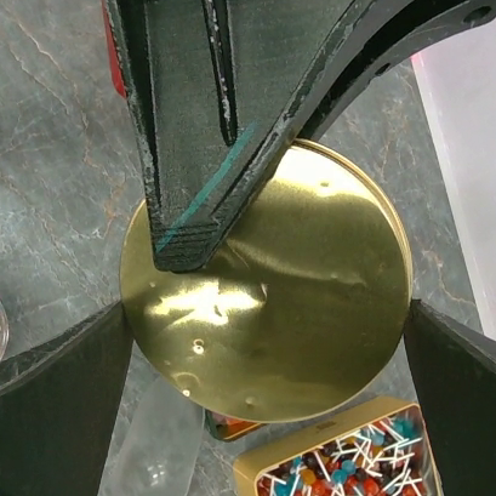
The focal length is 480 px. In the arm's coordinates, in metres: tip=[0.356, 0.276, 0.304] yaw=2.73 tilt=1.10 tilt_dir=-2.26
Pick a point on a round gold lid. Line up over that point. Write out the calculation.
Round gold lid: pixel (302, 306)
Going straight down, the gripper lands at: (268, 313)
Error right in the picture: about -0.004 m
Error up in the picture: about 0.001 m
Picture right, in the arm's axes = (cos(yaw), sin(yaw)) = (cos(2.73), sin(2.73)) = (-0.916, 0.400)
Picture up, in the arm's axes = (-sin(yaw), cos(yaw)) = (-0.400, -0.916)
Move = error right * picture right + error up * picture up = -0.004 * (-0.916, 0.400) + 0.001 * (-0.400, -0.916) = (0.003, -0.003) m
Target = tip + move = (0.356, 0.276) + (0.003, -0.003) = (0.359, 0.273) m
Distance to move = sqrt(0.003^2 + (-0.003)^2) = 0.004 m
Lined up before moving (within 0.02 m)? 0.004 < 0.02, so yes
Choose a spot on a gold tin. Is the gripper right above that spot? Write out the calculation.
Gold tin: pixel (343, 477)
Going straight down, the gripper lands at: (268, 313)
Error right in the picture: about 0.215 m
Error up in the picture: about -0.148 m
Picture right, in the arm's axes = (cos(yaw), sin(yaw)) = (cos(2.73), sin(2.73)) = (-0.916, 0.400)
Picture up, in the arm's axes = (-sin(yaw), cos(yaw)) = (-0.400, -0.916)
Move = error right * picture right + error up * picture up = 0.215 * (-0.916, 0.400) + (-0.148) * (-0.400, -0.916) = (-0.138, 0.222) m
Target = tip + move = (0.356, 0.276) + (-0.138, 0.222) = (0.218, 0.498) m
Distance to move = sqrt((-0.138)^2 + 0.222^2) = 0.261 m
Lined up (within 0.02 m)? 0.261 >= 0.02, so no
